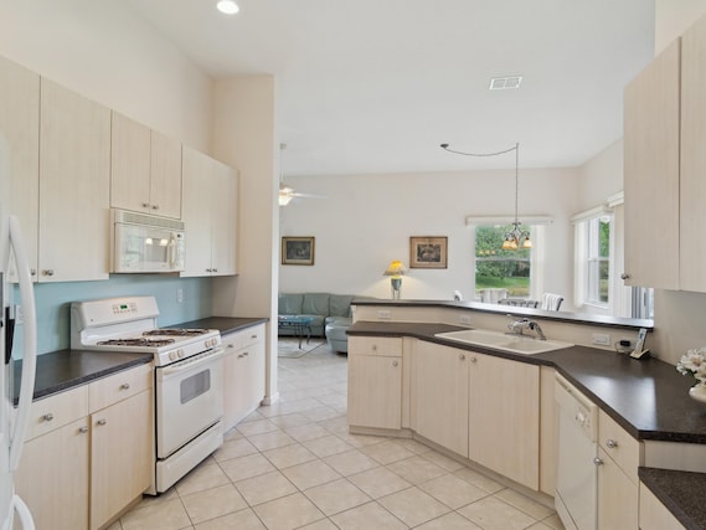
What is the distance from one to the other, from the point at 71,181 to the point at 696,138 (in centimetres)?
287

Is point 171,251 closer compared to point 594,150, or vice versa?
point 171,251

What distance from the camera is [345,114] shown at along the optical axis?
4.76 metres

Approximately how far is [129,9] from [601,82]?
4.10 m

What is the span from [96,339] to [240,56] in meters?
2.61

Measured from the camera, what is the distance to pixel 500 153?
631cm

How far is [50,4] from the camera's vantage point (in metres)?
2.27

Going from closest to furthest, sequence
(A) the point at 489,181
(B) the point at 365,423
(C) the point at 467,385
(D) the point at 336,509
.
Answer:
(D) the point at 336,509
(C) the point at 467,385
(B) the point at 365,423
(A) the point at 489,181

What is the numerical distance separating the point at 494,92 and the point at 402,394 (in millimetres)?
3115

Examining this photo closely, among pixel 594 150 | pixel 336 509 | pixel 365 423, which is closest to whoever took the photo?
pixel 336 509

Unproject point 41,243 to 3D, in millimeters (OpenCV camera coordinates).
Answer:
(-1552, -105, 1971)

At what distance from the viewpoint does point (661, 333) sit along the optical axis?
2275 millimetres

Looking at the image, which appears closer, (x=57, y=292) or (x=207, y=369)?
(x=57, y=292)

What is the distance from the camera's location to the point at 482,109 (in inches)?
179

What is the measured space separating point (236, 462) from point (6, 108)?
2.45 m

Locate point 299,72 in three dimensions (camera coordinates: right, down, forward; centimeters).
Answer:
(-51, -182, 378)

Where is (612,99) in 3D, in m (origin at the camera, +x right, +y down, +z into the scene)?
(2.72, -1.73, 4.26)

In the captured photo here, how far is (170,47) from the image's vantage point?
11.0 feet

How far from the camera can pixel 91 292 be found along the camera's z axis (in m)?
2.57

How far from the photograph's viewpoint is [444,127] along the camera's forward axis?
515 centimetres

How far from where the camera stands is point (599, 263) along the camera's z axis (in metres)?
6.34

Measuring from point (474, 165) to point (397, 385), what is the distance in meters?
5.09

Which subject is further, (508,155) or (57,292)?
(508,155)
